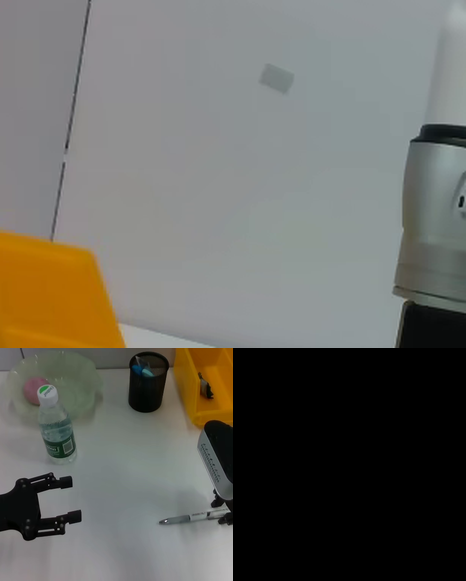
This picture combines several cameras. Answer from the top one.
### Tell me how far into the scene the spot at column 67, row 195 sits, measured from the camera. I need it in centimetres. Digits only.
93.2

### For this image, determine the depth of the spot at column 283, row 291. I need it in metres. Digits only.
0.878

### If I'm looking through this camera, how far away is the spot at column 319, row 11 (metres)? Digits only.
0.857

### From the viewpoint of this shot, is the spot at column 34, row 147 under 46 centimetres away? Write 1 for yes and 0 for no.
0

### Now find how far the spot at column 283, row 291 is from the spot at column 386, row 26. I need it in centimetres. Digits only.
26.6

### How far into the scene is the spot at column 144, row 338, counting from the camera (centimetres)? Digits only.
87.3

